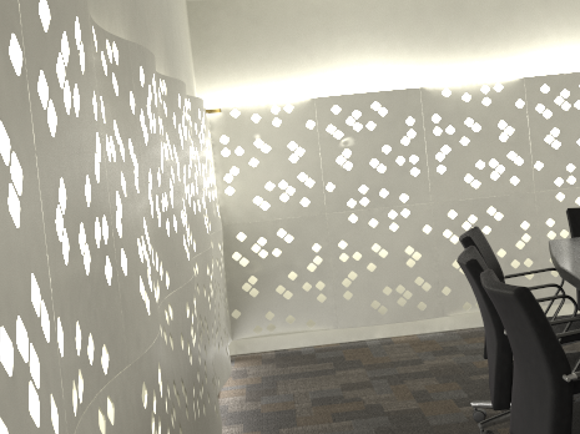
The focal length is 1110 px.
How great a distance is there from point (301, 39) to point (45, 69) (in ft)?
16.0

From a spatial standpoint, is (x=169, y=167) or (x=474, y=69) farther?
(x=474, y=69)

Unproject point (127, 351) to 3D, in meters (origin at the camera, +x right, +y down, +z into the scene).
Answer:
(-0.29, 0.24, 2.03)

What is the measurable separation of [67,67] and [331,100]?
4.57m

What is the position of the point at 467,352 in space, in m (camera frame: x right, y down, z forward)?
(0.92, 0.70, 5.69)

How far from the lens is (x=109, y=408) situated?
7.03 ft

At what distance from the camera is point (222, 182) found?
20.2ft

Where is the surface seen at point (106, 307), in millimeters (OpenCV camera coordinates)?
(-310, 153, 1900)

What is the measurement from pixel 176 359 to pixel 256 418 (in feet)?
5.92

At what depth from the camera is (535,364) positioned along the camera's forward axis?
102 inches

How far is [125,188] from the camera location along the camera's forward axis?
225cm

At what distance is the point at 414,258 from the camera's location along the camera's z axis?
250 inches

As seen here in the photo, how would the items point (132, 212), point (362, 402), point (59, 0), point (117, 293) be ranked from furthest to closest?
1. point (362, 402)
2. point (132, 212)
3. point (117, 293)
4. point (59, 0)

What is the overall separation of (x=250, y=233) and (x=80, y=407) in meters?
4.54

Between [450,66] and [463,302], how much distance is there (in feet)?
4.43

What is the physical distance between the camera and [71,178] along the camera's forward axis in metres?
1.63

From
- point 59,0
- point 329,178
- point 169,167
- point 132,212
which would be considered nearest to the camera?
point 59,0

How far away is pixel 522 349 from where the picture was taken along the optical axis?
8.67 ft

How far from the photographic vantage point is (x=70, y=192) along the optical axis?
1617 millimetres

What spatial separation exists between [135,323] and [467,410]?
2638 millimetres

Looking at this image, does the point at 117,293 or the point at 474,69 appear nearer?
the point at 117,293

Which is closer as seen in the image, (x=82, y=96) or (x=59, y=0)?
(x=59, y=0)

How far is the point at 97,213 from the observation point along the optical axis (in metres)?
1.87
